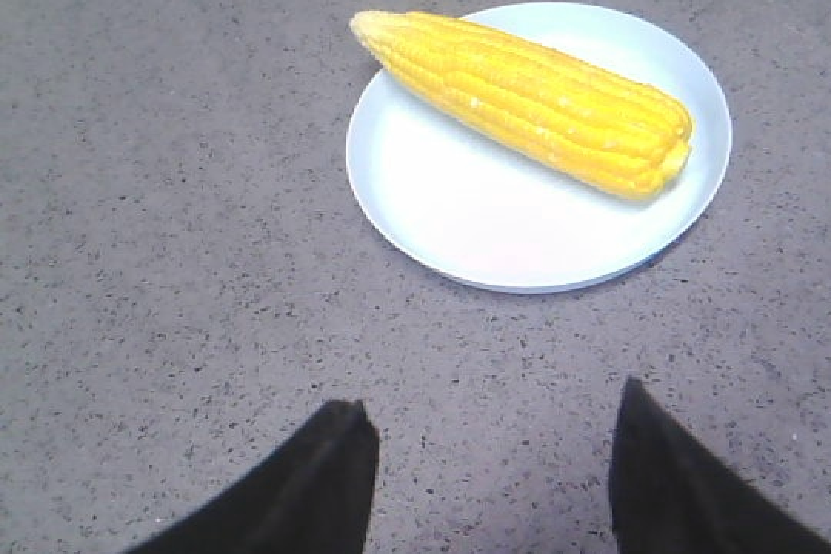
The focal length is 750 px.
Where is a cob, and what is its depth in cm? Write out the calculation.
Location: (596, 125)
Edges: (499, 142), (536, 44)
Apparent size = √((536 - 499)² + (142 - 44)²) = 105 px
Real size ≈ 4.8 cm
Distance from the camera = focal length · real size / apparent size = 750 · 4.8 / 105 = 34.3 cm
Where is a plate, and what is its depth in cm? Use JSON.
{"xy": [500, 223], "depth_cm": 35.3}
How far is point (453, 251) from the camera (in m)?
0.344
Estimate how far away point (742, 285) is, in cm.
32.8
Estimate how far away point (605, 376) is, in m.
0.310
